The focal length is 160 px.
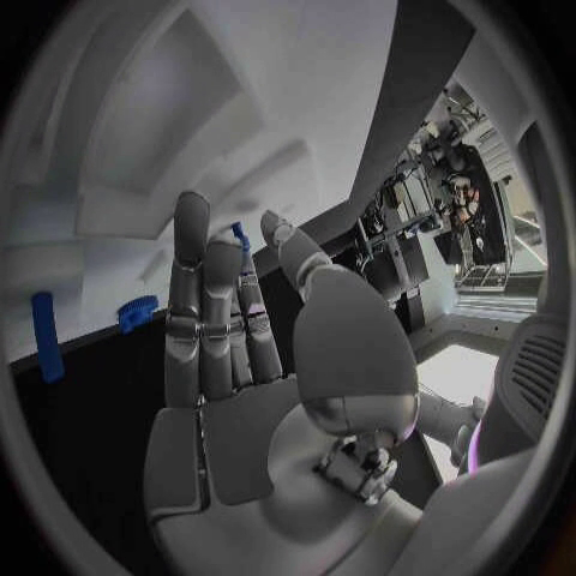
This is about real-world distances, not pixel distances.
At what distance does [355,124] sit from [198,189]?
0.357ft

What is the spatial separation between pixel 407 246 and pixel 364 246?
0.381 meters

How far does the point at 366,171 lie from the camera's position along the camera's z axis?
0.548 ft

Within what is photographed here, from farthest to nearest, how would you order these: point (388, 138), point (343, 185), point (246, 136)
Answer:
1. point (343, 185)
2. point (388, 138)
3. point (246, 136)

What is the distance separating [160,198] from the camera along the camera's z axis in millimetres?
67

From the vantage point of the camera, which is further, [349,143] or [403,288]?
[403,288]

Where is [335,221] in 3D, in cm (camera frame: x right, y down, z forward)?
(12.7, -13.0, 37.2)

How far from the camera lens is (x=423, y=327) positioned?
8.897 feet

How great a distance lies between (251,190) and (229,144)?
0.042m

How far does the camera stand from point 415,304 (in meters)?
2.704

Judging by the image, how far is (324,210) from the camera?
0.238 m

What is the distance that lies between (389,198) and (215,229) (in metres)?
1.460

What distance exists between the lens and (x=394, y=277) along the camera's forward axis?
1106mm

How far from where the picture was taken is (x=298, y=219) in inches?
8.63

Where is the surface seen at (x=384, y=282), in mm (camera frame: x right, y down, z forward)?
(810, -30, 1149)

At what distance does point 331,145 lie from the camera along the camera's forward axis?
100mm

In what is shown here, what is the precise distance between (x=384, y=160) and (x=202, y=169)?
19.9 centimetres

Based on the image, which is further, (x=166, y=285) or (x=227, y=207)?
(x=166, y=285)

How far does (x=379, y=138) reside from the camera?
0.359ft

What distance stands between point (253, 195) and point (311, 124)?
58mm

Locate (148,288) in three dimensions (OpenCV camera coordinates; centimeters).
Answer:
(-16.7, 0.1, 15.8)

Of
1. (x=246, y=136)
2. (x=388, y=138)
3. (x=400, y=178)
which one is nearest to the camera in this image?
(x=246, y=136)

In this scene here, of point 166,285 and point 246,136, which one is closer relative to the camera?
point 246,136
